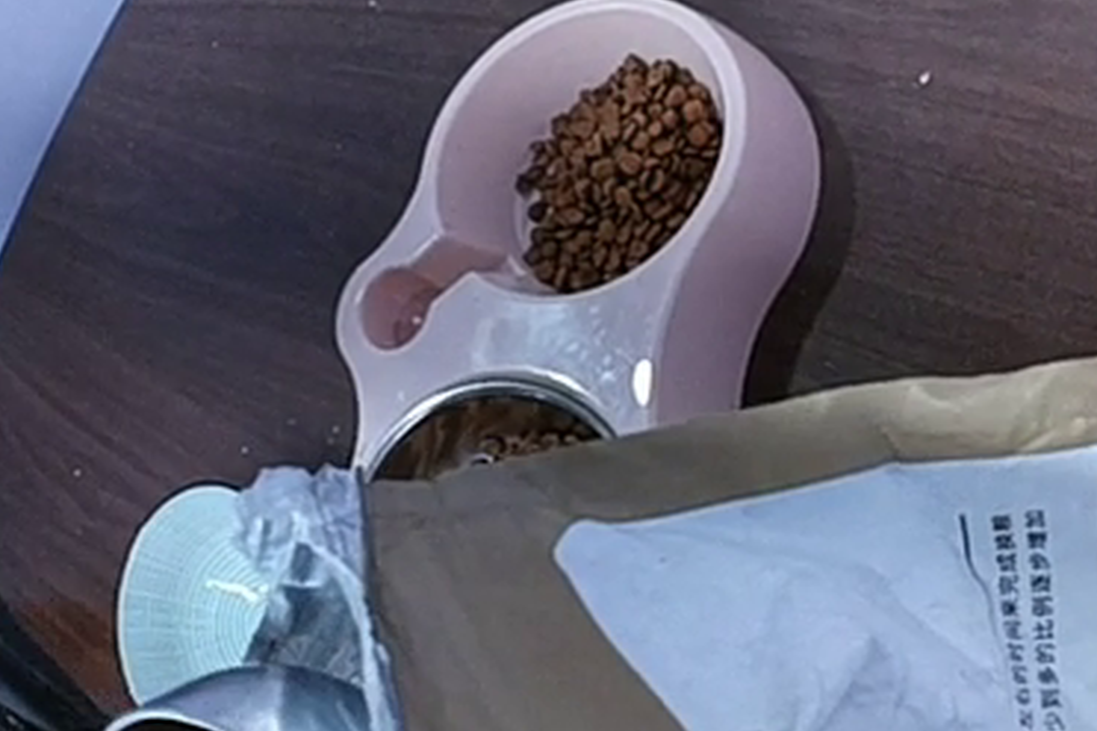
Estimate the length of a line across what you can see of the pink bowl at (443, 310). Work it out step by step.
Physical size ≈ 17.0 cm
Edge pixels: (384, 244), (814, 186)
Size in pixels = sqrt((814 - 384)^2 + (244 - 186)^2) = 434 px
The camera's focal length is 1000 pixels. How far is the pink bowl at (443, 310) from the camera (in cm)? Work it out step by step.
Distance from the camera = focal length * physical size / size in pixels = 1000 * 17.0 / 434 = 39.2 cm
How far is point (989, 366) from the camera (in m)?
0.332
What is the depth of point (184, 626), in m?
0.405
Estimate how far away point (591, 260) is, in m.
0.390
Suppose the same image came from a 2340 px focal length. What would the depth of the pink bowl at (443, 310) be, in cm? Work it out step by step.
Distance from the camera = focal length * physical size / size in pixels = 2340 * 17.0 / 434 = 91.7 cm
